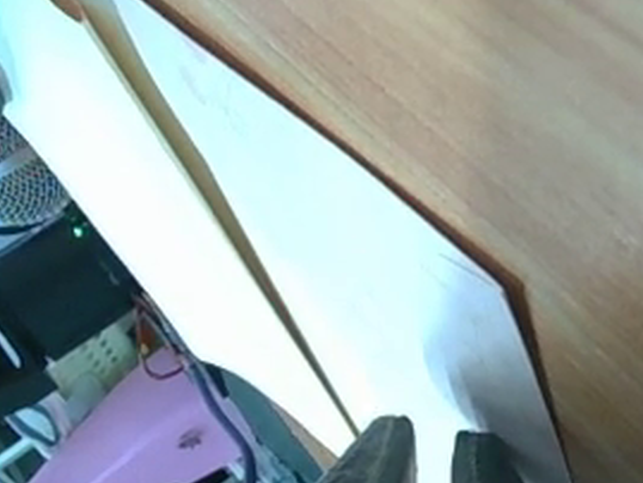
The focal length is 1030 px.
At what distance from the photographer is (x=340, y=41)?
0.340 ft

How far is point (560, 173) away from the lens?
0.08 m

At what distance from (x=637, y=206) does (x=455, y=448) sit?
7.3 centimetres

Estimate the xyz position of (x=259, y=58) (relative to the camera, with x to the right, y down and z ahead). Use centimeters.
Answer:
(-0.7, -2.3, 13.4)

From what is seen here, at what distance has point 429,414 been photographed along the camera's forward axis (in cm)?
17.1

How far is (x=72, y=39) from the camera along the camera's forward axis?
0.714ft

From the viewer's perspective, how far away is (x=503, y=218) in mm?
93

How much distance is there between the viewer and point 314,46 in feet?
0.36

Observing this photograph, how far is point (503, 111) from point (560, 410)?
44 mm

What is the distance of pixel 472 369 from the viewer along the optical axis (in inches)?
5.17

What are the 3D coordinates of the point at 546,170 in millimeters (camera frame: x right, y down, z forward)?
(18, -6, 80)

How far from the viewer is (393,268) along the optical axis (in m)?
0.14

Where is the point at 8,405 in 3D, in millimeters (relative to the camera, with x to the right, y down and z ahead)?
(-157, 85, 547)

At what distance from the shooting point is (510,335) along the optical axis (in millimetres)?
110
